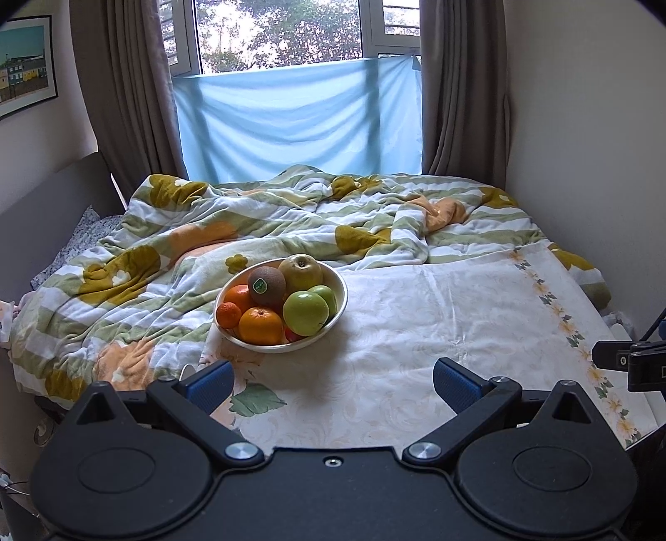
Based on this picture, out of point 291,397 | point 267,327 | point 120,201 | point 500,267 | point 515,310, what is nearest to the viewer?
point 291,397

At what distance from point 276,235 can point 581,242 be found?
1.118 m

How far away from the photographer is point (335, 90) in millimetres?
1331

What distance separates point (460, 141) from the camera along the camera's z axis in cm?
133.7

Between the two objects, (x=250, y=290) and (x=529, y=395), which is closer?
(x=529, y=395)

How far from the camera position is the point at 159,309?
0.789 metres

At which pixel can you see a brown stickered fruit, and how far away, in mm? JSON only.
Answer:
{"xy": [267, 285], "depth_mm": 405}

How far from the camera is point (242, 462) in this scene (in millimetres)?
57

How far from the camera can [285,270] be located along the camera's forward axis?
0.448 metres

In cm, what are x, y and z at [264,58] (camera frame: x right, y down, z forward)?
(-34.5, -117.8, 122.0)

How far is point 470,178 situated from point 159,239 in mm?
1503

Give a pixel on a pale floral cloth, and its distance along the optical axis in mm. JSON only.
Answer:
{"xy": [436, 332], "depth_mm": 416}

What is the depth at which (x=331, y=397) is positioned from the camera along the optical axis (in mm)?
351

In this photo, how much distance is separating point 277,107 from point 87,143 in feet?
3.483

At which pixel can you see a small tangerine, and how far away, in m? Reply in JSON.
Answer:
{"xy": [227, 315], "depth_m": 0.393}

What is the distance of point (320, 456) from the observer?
6.1 centimetres

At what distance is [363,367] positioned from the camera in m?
0.382

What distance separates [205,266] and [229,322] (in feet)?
1.672

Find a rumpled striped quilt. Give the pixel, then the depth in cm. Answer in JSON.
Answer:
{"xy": [291, 208], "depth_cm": 106.5}

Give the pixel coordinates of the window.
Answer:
(277, 33)

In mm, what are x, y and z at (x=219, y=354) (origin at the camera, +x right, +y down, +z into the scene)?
(-158, 89, 407)

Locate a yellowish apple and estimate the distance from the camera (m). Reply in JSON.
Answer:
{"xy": [300, 271], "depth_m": 0.445}
